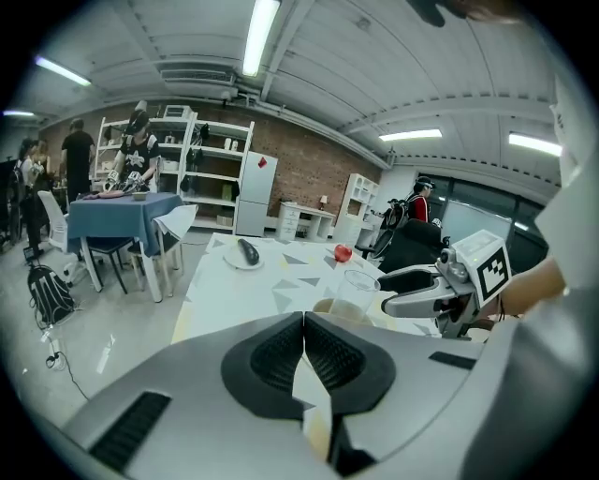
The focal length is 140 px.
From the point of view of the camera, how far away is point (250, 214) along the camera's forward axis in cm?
240.9

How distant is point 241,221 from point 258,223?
32.3 centimetres

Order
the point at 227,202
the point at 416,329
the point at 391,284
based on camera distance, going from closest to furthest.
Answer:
the point at 391,284
the point at 416,329
the point at 227,202

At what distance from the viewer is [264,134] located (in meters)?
2.436

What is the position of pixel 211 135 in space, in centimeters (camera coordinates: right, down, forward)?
(-174.0, -206.8, 205.0)

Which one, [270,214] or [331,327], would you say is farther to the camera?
[270,214]

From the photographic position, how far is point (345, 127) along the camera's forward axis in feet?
8.538

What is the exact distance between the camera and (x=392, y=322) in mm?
308

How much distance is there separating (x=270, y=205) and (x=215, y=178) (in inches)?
49.30

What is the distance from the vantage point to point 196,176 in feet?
6.113

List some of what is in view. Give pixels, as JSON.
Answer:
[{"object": "distant people", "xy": [136, 150]}]

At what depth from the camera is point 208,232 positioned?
7.534ft

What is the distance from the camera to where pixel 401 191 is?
319.6 centimetres

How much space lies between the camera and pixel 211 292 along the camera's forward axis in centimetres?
26.7

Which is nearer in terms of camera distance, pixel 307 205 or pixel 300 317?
pixel 300 317

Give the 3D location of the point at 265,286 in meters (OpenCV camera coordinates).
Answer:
(-0.091, 0.108, 0.340)

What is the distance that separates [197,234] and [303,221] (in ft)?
7.291

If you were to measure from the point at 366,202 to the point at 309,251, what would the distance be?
3.595 metres
